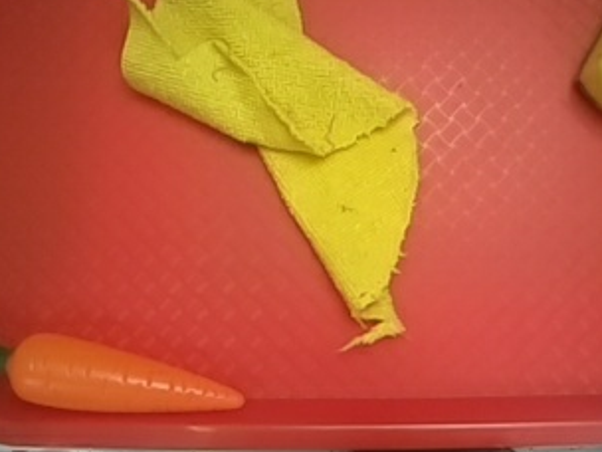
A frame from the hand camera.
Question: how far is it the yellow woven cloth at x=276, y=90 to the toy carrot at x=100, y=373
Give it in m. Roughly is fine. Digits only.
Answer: 0.14

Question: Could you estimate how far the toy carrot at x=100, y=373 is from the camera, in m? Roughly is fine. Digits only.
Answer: 0.27

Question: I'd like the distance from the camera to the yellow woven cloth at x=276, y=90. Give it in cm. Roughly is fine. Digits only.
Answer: 28

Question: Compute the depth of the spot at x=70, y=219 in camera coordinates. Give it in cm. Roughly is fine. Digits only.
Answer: 30

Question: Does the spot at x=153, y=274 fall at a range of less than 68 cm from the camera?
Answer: yes

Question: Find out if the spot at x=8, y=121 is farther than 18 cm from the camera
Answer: yes

